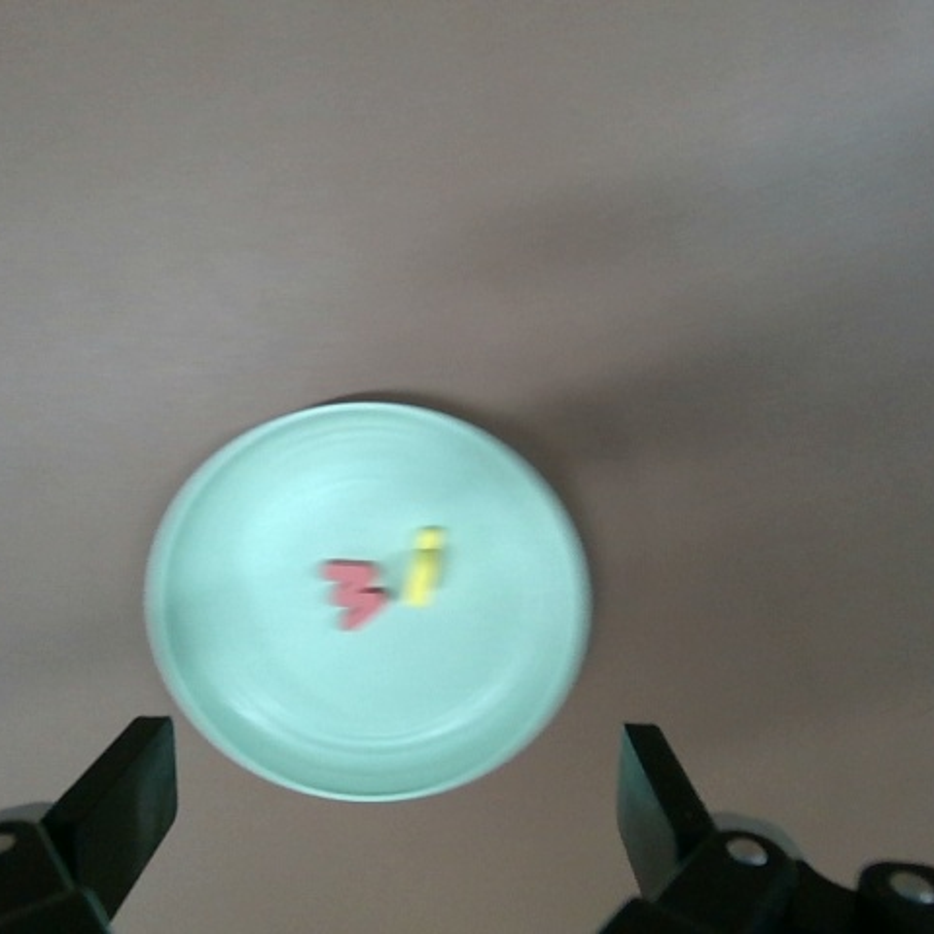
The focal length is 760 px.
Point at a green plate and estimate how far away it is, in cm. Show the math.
Position in the image: (357, 680)
Edges: (146, 601), (588, 601)
Size in pixels = 588 − 146 = 442 px
True size ≈ 20.3 cm
Distance from the camera = focal length × true size / size in pixels = 760 × 20.3 / 442 = 34.9 cm
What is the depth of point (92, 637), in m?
0.38
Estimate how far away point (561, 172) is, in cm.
32.8
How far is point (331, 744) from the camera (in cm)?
38.1
